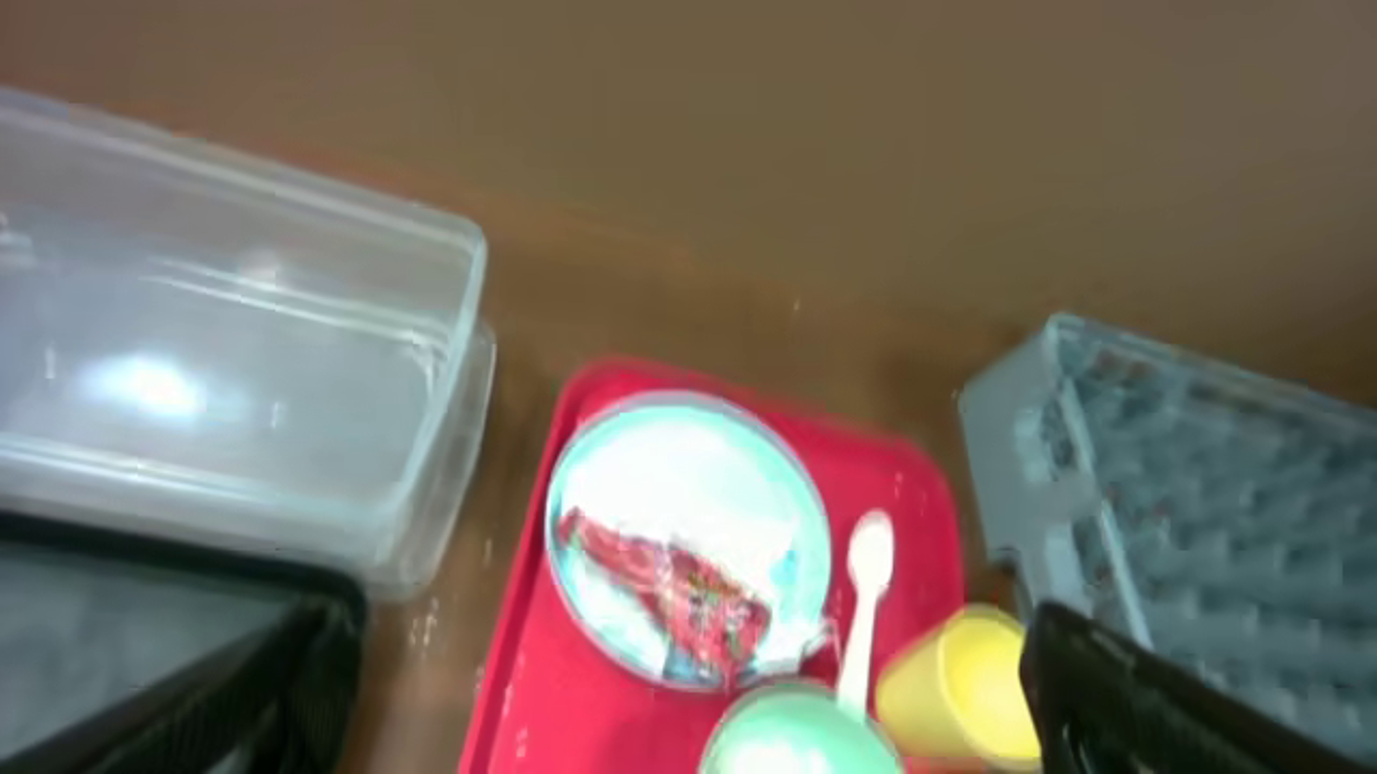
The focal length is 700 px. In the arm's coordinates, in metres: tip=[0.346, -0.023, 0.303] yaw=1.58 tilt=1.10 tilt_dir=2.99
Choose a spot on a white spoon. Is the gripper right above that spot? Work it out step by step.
White spoon: pixel (872, 536)
Spot straight below the gripper: below the image
Error right in the image ≈ 0.230 m
Error up in the image ≈ 0.170 m
Image right, in the arm's axes = (cos(yaw), sin(yaw)) = (cos(1.58), sin(1.58)) = (-0.009, 1.000)
Image up, in the arm's axes = (-sin(yaw), cos(yaw)) = (-1.000, -0.009)
Move = error right · image right + error up · image up = 0.230 · (-0.009, 1.000) + 0.170 · (-1.000, -0.009) = (-0.172, 0.228) m
New position = tip + move = (0.346, -0.023) + (-0.172, 0.228) = (0.174, 0.205) m
Length of the move = √((-0.172)² + 0.228²) = 0.286 m
Lined up (within 0.02 m)? 0.286 ≥ 0.02, so no
